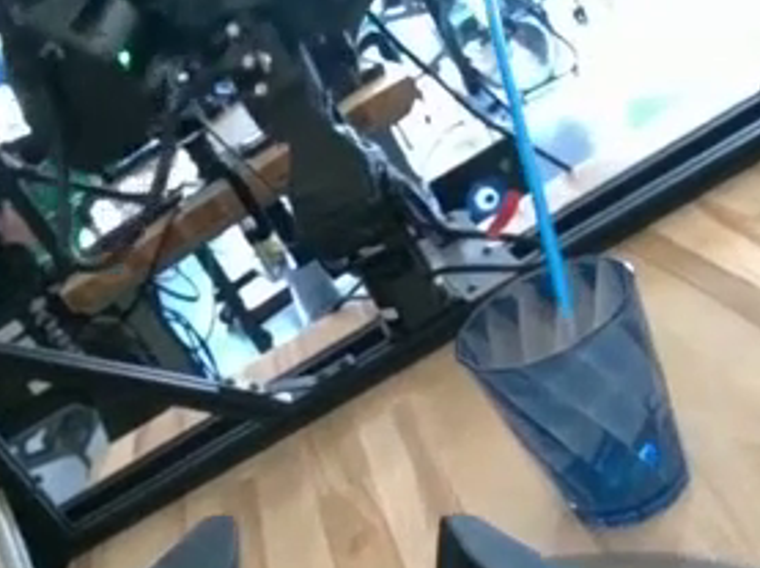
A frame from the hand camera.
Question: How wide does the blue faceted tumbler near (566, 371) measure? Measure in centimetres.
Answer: Just about 7.1 cm.

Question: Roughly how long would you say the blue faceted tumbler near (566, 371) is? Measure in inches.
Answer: Probably 5.2 in.

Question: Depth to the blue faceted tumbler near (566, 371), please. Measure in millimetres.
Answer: 394 mm or so.

